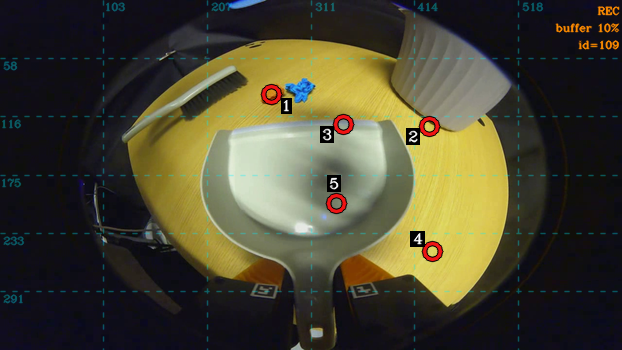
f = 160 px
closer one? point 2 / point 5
point 5
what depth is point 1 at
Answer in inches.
7.2 inches from the camera.
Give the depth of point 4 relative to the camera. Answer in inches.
Estimated at 4.8 inches.
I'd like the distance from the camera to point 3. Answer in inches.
Looks like 6.2 inches.
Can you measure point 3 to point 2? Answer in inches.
The distance is about 6.0 inches.
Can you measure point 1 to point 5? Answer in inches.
I get 7.2 inches.
